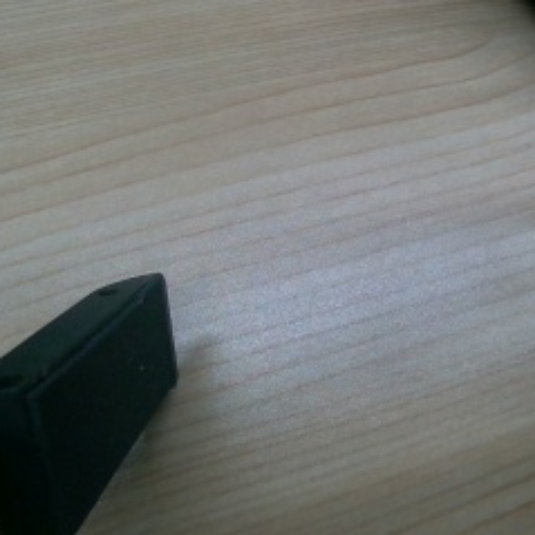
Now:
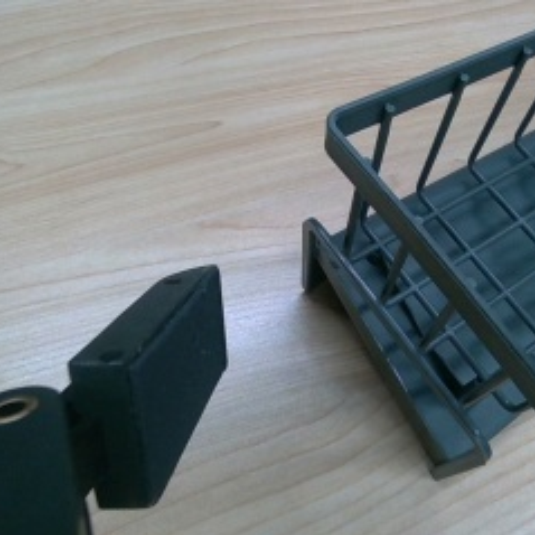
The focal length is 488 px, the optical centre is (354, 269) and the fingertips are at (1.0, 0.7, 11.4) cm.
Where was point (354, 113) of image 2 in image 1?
out of view
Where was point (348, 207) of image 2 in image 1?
out of view
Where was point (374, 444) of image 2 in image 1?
[531, 84]
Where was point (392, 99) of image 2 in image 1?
out of view
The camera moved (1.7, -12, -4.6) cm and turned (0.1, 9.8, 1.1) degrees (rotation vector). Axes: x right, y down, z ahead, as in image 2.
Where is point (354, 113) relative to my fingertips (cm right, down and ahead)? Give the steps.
Match in image 1: out of view, so can't triangulate
Depth by eye ≈ 12.1 cm
Right of the camera = (x − centre x) × depth / focal length = (354 − 354) × 12.1 / 488 = 0.0 cm
Down from the camera = (y − centre y) × depth / focal length = (113 − 269) × 12.1 / 488 = -3.9 cm
From the fingertips = (right, down, depth) − fingertips = (0.0, -3.9, 12.1) − (1.0, 0.7, 11.4) = (-1.0, -4.6, 0.7) cm
Between the fingers? no
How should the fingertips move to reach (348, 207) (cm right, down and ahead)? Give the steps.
Match in image 1: out of view, so can't triangulate
Depth by eye ≈ 23.5 cm
Right of the camera = (x − centre x) × depth / focal length = (348 − 354) × 23.5 / 488 = -0.3 cm
Down from the camera = (y − centre y) × depth / focal length = (207 − 269) × 23.5 / 488 = -3.0 cm
From the fingertips = (right, down, depth) − fingertips = (-0.3, -3.0, 23.5) − (1.0, 0.7, 11.4) = (-1.3, -3.7, 12.1) cm
Between the fingers? no
